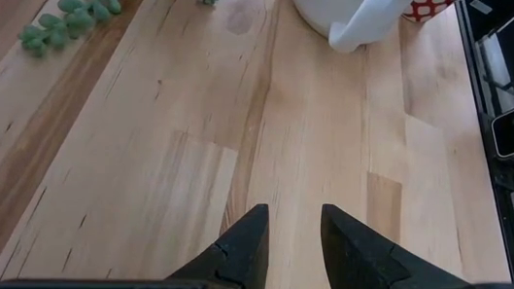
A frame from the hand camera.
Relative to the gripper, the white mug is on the right.
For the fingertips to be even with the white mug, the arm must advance 13 centimeters.
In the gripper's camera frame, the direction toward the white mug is up.
